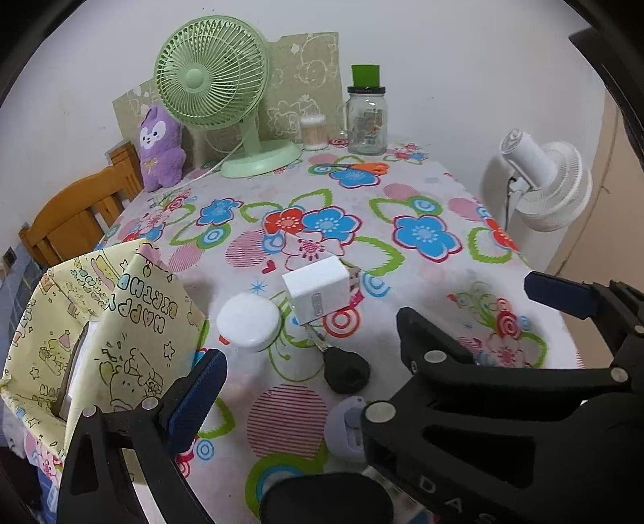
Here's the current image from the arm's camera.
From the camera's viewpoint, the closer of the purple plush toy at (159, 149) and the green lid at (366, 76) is the green lid.
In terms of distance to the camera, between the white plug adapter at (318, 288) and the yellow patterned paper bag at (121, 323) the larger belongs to the white plug adapter.
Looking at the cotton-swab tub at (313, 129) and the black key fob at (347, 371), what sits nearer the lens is the black key fob.
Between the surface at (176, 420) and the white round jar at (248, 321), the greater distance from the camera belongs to the white round jar at (248, 321).
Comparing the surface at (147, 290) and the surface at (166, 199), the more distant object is the surface at (166, 199).
